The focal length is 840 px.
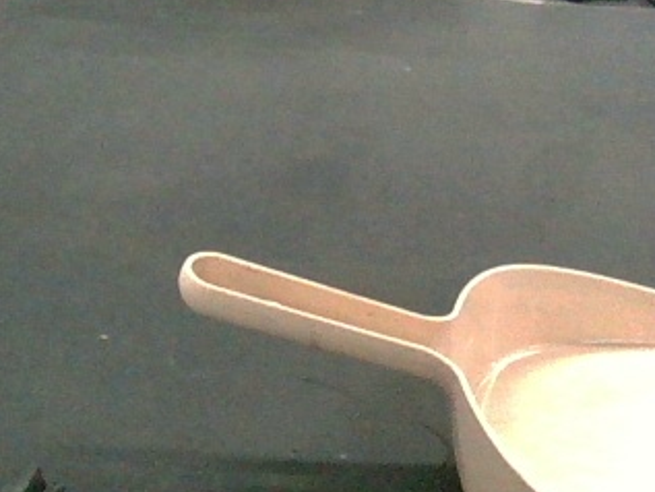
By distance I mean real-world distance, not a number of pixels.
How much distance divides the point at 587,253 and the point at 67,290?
14.33 inches

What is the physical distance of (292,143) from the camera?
80.8 centimetres

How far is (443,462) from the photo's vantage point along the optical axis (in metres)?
0.395

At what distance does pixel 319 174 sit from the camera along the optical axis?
0.739 metres

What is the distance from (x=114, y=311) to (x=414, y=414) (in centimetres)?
20.0

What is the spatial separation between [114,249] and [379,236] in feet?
0.629

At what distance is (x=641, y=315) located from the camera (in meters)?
0.489

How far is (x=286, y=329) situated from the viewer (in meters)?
0.362

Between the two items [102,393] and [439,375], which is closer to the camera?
[439,375]

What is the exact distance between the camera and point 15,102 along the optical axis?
91.2 cm

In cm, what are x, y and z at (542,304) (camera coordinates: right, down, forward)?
(12.4, 3.4, 47.5)

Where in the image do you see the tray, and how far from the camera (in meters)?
[575,437], 0.407 meters

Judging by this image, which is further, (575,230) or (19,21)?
(19,21)

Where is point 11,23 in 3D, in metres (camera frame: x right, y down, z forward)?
(-0.455, -0.321, 1.224)

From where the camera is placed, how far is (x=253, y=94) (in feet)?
3.171

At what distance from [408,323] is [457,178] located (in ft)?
1.208

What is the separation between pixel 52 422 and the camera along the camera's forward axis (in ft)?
1.357

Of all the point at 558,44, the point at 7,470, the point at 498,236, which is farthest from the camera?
the point at 558,44
